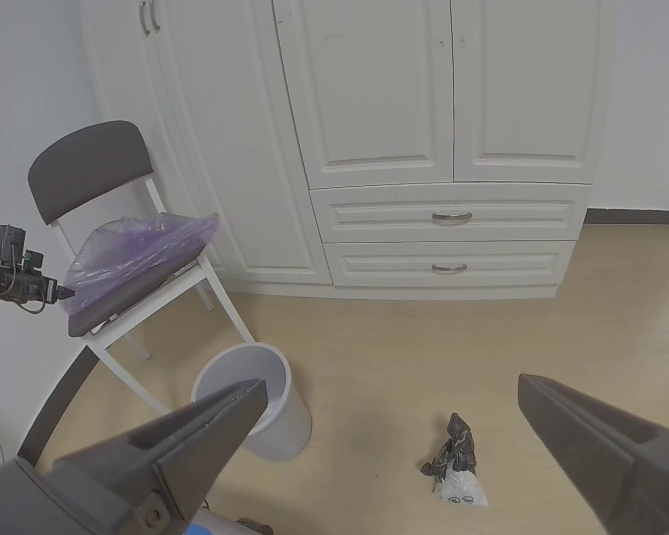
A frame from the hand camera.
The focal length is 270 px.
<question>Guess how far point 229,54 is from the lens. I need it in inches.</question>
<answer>22.6</answer>
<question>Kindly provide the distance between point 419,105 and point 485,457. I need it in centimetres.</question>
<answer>83.8</answer>
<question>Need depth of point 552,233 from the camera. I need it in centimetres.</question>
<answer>62.9</answer>
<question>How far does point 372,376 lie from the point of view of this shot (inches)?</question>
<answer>29.9</answer>
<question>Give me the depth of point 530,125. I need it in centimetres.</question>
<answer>48.5</answer>
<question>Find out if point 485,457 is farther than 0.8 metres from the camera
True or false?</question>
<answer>False</answer>
